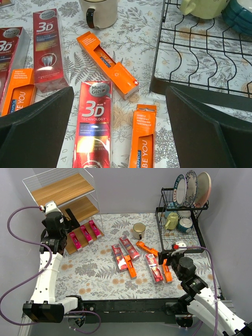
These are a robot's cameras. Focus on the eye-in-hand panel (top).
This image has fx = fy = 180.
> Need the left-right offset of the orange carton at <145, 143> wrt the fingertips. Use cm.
Right 4.2 centimeters
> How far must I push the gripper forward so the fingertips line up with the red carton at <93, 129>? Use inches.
1.0 inches
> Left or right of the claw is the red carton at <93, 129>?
Left
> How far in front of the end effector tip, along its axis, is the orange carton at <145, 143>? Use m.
0.010 meters
